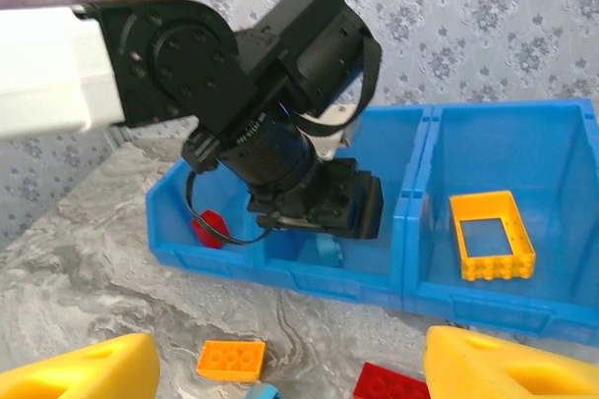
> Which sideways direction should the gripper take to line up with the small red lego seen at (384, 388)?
right
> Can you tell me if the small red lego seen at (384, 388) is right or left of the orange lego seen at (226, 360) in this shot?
right
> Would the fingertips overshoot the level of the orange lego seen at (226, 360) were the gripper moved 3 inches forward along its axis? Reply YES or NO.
NO
